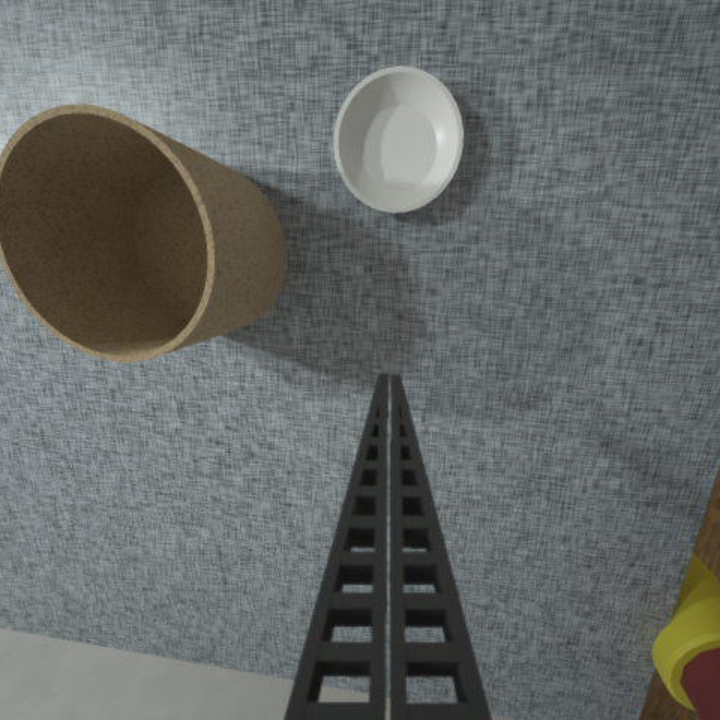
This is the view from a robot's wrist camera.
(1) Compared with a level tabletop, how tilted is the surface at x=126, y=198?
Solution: 89 deg
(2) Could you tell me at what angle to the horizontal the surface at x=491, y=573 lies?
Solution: 0 deg
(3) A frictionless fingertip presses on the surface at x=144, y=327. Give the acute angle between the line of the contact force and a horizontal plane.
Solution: 1 deg
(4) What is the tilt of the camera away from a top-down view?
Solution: 19 deg
